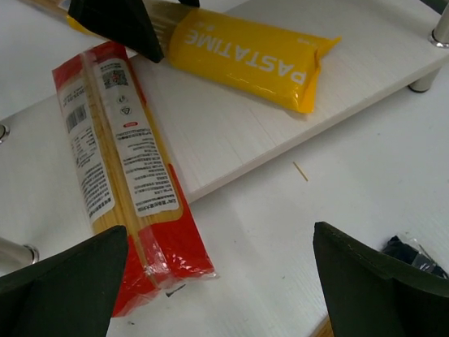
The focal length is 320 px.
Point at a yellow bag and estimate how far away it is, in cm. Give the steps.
Position in the image: (246, 54)
Endpoints: (174, 27), (319, 75)
Size in the image = sqrt((319 - 174)^2 + (75 - 27)^2) = 153 px
Actual size ≈ 15.7 cm
Distance from the camera = focal length * actual size / size in the image = 320 * 15.7 / 153 = 32.8 cm
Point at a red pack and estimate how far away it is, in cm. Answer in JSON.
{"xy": [120, 163], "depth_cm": 27.4}
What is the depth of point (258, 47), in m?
0.309
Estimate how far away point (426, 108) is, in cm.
36.4
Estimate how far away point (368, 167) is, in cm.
34.3
